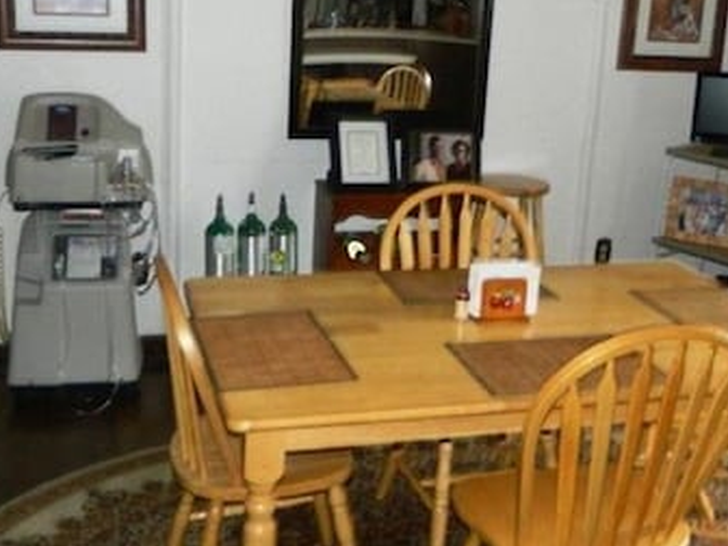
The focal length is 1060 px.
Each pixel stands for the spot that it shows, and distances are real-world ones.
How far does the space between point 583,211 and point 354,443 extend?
100 inches

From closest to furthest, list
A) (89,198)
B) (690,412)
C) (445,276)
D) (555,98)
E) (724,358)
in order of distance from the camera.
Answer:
(690,412) → (724,358) → (445,276) → (89,198) → (555,98)

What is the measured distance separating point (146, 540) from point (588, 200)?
235 centimetres

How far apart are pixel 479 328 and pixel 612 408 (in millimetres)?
586

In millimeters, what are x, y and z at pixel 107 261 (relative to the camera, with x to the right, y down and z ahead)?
(-850, -42, 3560)

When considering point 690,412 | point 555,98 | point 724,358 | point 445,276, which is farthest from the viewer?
point 555,98

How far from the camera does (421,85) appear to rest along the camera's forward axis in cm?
407

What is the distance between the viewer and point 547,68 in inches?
164

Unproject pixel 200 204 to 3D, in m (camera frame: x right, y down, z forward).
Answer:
(-0.61, -0.26, 3.96)

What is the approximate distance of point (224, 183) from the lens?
3.96 m

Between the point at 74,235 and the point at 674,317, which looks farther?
the point at 74,235

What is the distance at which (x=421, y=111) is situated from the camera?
410 centimetres

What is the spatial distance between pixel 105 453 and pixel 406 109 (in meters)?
1.70

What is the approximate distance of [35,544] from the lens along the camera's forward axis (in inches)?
111

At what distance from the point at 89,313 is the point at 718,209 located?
7.99 feet

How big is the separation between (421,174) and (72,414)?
152 centimetres

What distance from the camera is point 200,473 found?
7.60ft

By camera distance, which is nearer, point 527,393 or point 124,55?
point 527,393

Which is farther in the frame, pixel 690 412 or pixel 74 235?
pixel 74 235

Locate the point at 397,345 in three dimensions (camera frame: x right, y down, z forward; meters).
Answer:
(0.07, 0.16, 2.36)

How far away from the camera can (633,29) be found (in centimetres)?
422

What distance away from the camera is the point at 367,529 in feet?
9.57

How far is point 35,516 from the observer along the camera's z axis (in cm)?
294
